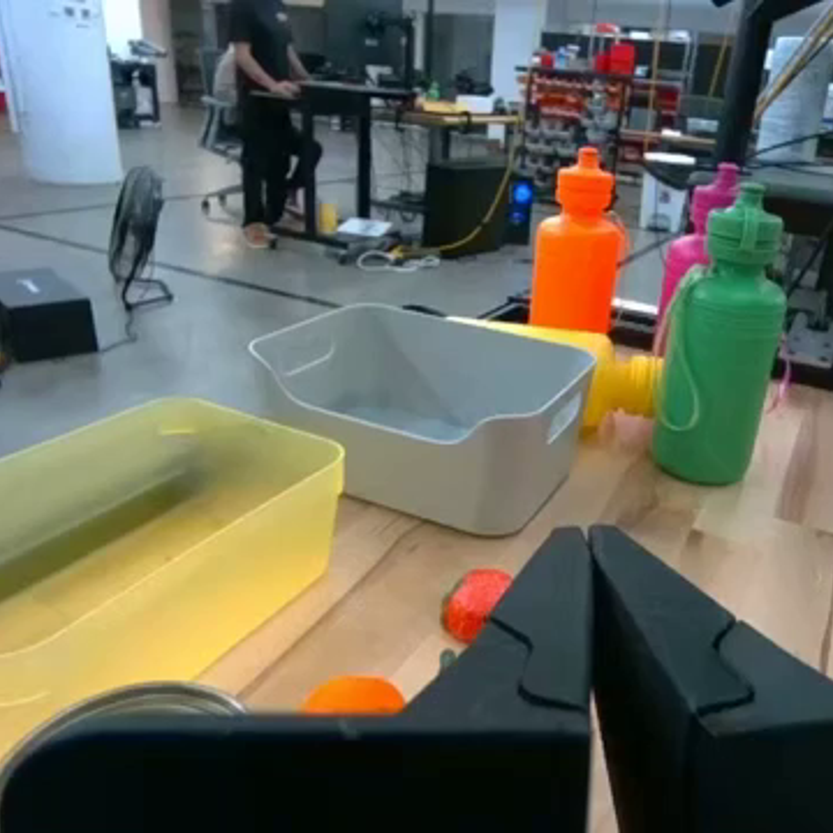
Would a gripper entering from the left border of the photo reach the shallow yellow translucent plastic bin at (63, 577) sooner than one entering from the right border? Yes
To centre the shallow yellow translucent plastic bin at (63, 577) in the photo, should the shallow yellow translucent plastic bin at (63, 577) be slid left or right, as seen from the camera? Right
